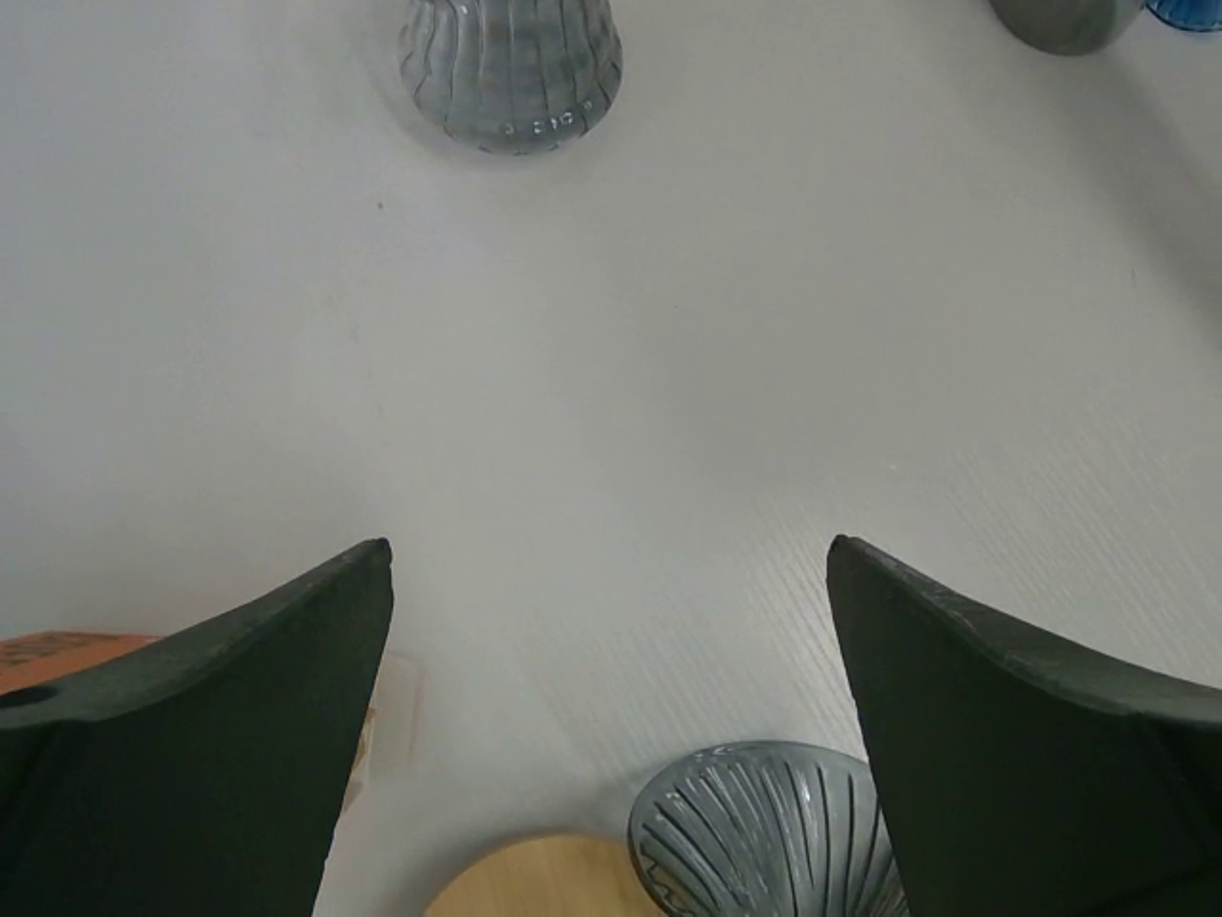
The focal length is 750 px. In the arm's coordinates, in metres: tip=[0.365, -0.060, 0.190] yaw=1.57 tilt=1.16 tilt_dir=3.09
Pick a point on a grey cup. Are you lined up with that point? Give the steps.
Grey cup: pixel (516, 77)
Going straight down, the gripper lands at: (571, 620)
Gap right in the picture ≈ -0.028 m
Gap up in the picture ≈ 0.233 m
Picture right, in the arm's axes = (cos(yaw), sin(yaw)) = (cos(1.57), sin(1.57)) = (0.001, 1.000)
Picture up, in the arm's axes = (-sin(yaw), cos(yaw)) = (-1.000, 0.001)
Move = gap right · picture right + gap up · picture up = -0.028 · (0.001, 1.000) + 0.233 · (-1.000, 0.001) = (-0.233, -0.028) m
Goal = tip + move = (0.365, -0.060) + (-0.233, -0.028) = (0.132, -0.088) m
Length of the move = √((-0.233)² + (-0.028)²) = 0.235 m
Lined up (within 0.02 m)? 0.235 ≥ 0.02, so no
